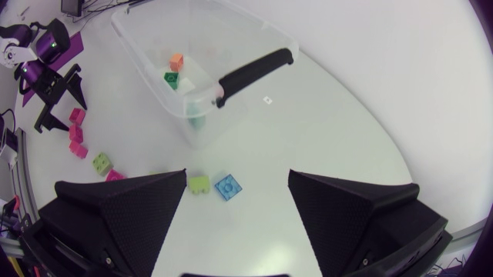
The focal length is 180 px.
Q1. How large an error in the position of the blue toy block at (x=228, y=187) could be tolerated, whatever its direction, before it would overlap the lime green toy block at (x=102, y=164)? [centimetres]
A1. 18.6

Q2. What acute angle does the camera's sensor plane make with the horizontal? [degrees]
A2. 28

